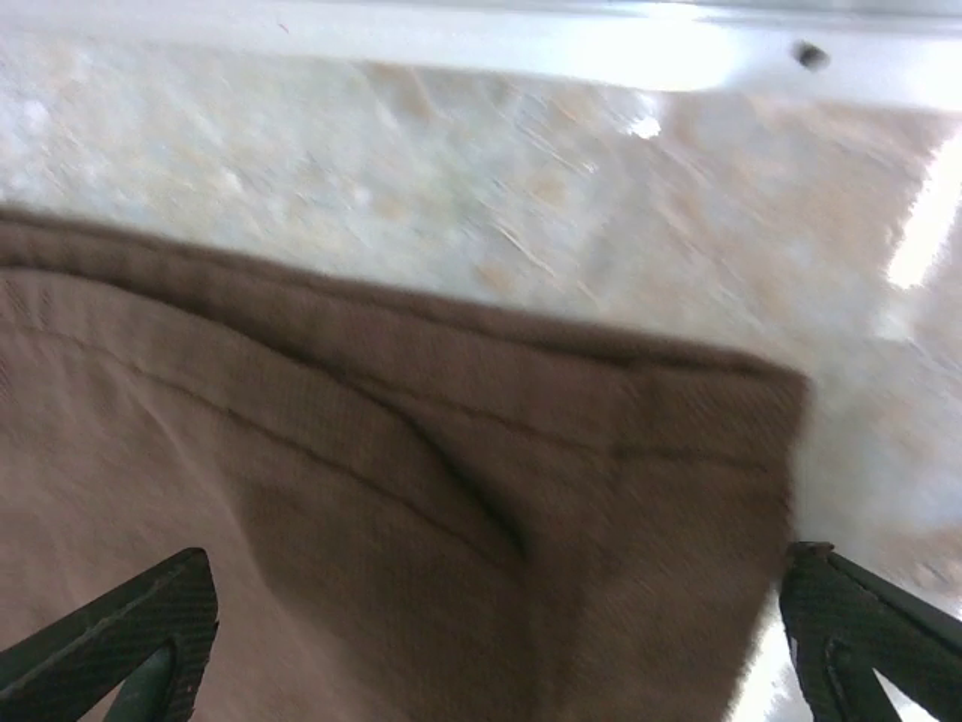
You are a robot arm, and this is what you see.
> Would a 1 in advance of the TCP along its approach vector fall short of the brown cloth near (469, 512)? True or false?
false
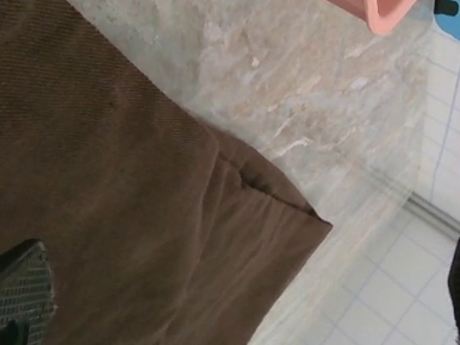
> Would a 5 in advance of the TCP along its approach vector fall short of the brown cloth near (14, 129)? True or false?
false
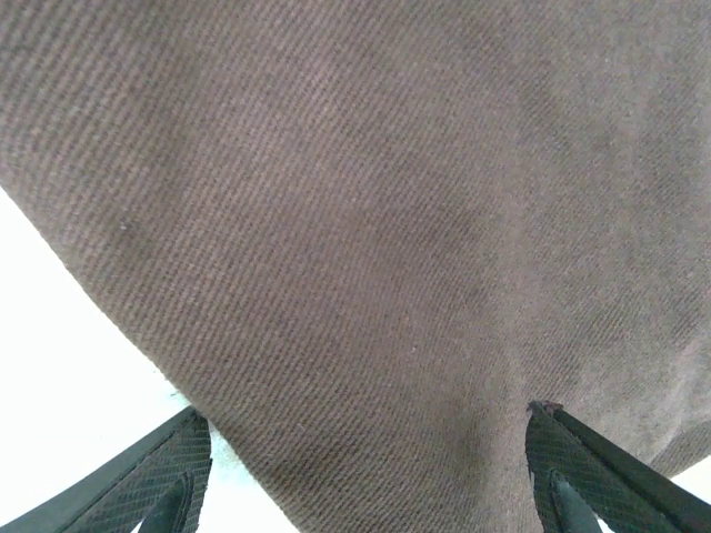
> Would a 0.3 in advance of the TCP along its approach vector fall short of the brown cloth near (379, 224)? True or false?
true
